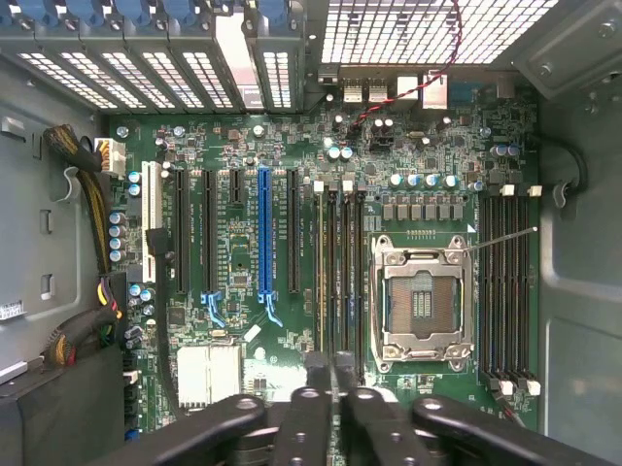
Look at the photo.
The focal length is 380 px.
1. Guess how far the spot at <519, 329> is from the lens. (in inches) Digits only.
11.3
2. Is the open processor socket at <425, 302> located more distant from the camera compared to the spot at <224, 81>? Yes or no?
yes
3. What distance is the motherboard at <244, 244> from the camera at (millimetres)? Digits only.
284
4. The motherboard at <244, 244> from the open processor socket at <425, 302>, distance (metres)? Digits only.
0.141
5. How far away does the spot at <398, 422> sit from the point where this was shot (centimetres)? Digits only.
9.0
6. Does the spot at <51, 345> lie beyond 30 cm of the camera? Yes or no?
no
